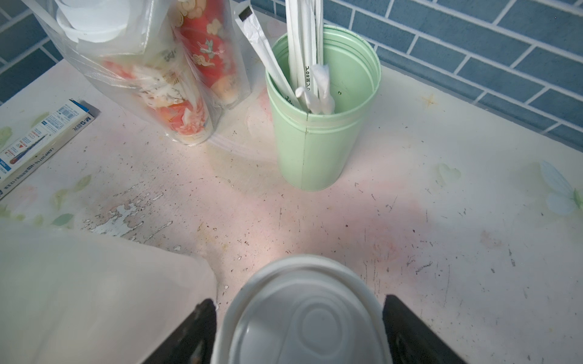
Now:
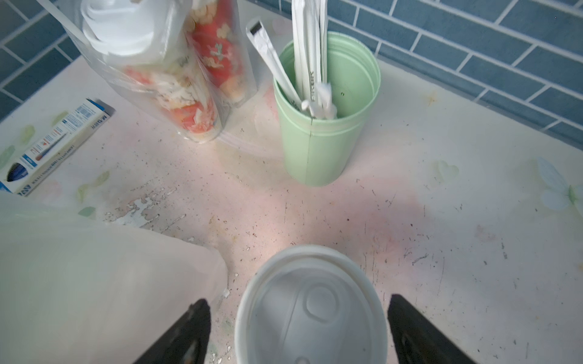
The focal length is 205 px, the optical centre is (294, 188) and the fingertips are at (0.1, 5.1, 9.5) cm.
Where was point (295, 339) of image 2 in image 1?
out of view
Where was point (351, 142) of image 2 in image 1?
[349, 142]
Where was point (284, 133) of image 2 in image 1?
[278, 132]
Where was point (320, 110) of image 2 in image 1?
[317, 102]
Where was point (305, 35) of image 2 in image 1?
[299, 26]
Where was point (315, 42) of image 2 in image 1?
[310, 33]
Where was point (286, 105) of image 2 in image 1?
[280, 100]
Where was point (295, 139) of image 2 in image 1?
[290, 137]
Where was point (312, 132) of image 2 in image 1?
[308, 128]
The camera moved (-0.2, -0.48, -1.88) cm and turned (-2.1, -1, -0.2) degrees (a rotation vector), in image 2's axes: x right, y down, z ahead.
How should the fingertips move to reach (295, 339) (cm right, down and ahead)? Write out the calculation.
Same point in image 1: out of view, so can't triangulate
Depth ≈ 11.5 cm
Right of the camera ≈ 0.1 cm
Down from the camera ≈ 7.9 cm
Offset = (right, down, depth) - fingertips = (0.1, 7.9, 11.5) - (0.1, 5.1, 9.5) = (0.0, 2.8, 2.0) cm
Would the fingertips close on that exact spot? no
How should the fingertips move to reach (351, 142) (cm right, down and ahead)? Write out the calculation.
Same point in image 1: (349, 142)
Lens distortion: small
With the camera's turn undone = (349, 142) rotated by (2.1, 1, 0.2) degrees = (354, 134)
Shift in y = 134 - 142 = -8 px, too small to triangulate
Depth ≈ 23.4 cm
Right of the camera ≈ 6.5 cm
Down from the camera ≈ -4.9 cm
Offset = (right, down, depth) - fingertips = (6.5, -4.9, 23.4) - (0.1, 5.1, 9.5) = (6.4, -10.0, 13.9) cm
Would the fingertips close on that exact spot? no
